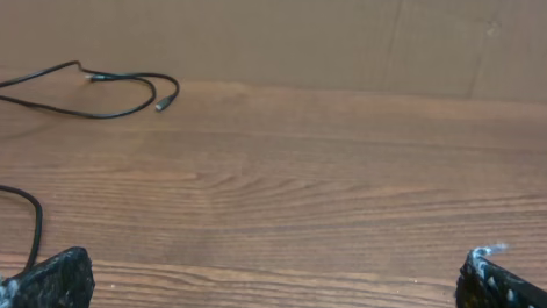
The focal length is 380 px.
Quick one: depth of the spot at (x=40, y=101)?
52.8 cm

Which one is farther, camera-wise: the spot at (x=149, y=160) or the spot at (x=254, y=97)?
the spot at (x=254, y=97)

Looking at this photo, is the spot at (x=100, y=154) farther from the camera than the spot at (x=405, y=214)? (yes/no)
yes

